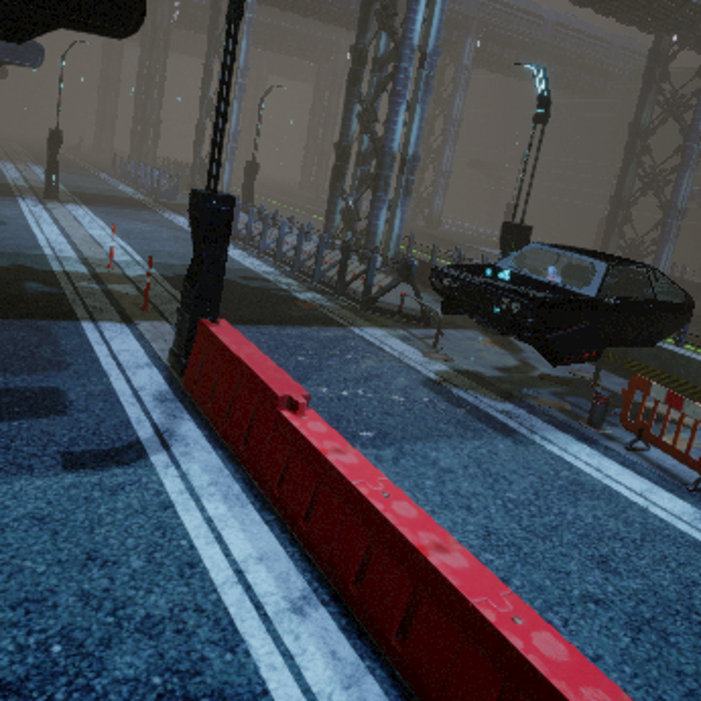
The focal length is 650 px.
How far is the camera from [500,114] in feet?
168

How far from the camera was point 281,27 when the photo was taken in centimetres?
4456

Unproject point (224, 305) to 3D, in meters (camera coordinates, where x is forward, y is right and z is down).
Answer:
(12.82, -2.52, -0.93)

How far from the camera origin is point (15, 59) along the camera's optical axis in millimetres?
17110

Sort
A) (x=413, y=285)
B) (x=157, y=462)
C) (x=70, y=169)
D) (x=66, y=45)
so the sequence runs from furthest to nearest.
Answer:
(x=66, y=45)
(x=70, y=169)
(x=413, y=285)
(x=157, y=462)

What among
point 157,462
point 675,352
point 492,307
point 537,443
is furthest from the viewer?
point 675,352

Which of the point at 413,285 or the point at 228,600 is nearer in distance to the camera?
the point at 228,600

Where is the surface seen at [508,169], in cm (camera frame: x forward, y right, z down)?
(5067, 1245, -1444)

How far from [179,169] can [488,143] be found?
26337 millimetres

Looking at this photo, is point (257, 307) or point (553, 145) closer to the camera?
point (257, 307)

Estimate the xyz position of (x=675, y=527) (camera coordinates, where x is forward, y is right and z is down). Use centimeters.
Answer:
(727, 346, 185)

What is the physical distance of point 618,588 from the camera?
5.95m

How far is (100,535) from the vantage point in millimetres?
5247

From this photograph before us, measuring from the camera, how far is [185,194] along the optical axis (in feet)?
111

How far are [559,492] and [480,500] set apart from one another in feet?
3.70

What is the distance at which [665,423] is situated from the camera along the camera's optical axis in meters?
8.85

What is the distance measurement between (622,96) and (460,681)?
45815mm

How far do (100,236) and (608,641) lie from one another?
16.2m

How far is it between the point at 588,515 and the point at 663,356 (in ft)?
21.1

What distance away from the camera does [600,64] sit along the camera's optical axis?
40960 millimetres

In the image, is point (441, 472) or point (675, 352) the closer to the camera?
point (441, 472)

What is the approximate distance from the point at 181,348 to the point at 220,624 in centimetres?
472

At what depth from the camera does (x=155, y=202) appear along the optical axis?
27.9 m
